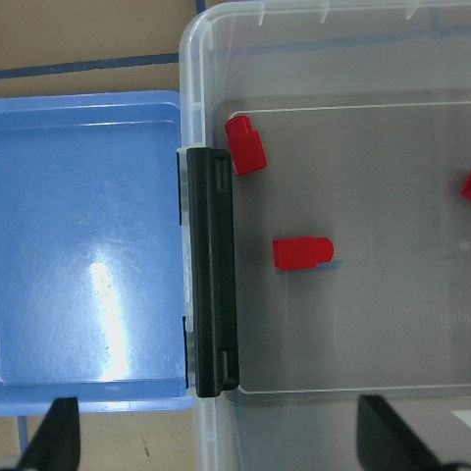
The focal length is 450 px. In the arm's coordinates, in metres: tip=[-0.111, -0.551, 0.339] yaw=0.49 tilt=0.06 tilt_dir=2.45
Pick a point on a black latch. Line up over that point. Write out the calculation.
Black latch: at (215, 353)
Going straight down, the gripper lands at: (208, 306)
Offset right in the image: about 0.004 m
Offset up in the image: about -0.034 m
Image right, in the arm's axes = (cos(yaw), sin(yaw)) = (cos(0.49), sin(0.49)) = (0.882, 0.471)
Image up, in the arm's axes = (-sin(yaw), cos(yaw)) = (-0.471, 0.882)
Move = offset right * image right + offset up * image up = 0.004 * (0.882, 0.471) + (-0.034) * (-0.471, 0.882) = (0.020, -0.028) m
Target = tip + move = (-0.111, -0.551) + (0.020, -0.028) = (-0.091, -0.579) m
Length of the move = sqrt(0.020^2 + (-0.028)^2) = 0.034 m
Already lined up (within 0.02 m)? 0.034 >= 0.02, so no
